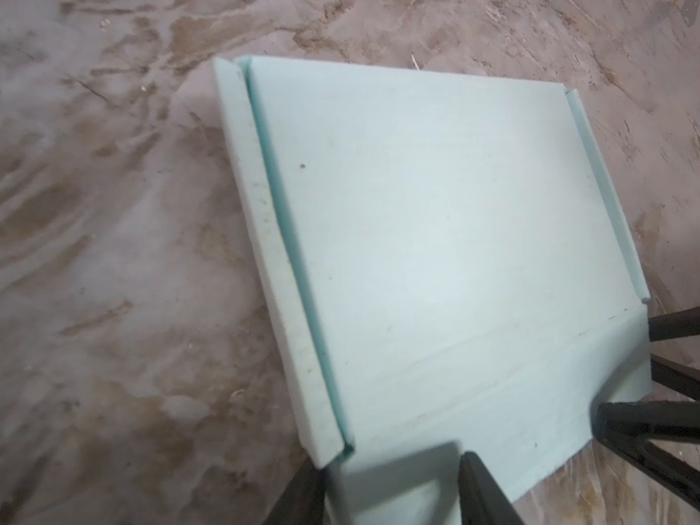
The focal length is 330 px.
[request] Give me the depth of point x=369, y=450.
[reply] 81 millimetres
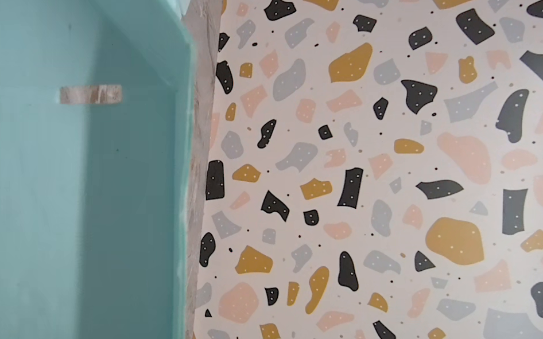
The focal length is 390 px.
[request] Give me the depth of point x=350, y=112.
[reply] 581 millimetres
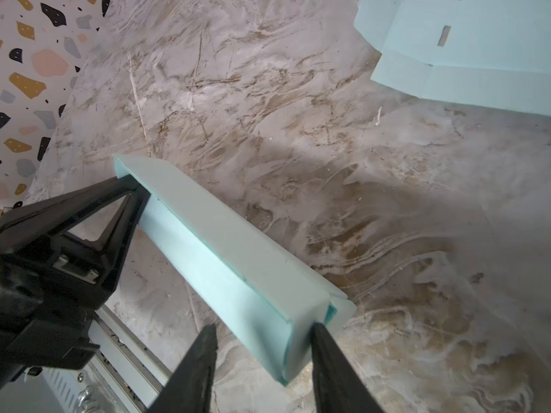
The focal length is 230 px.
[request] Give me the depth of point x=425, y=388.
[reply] 173 millimetres
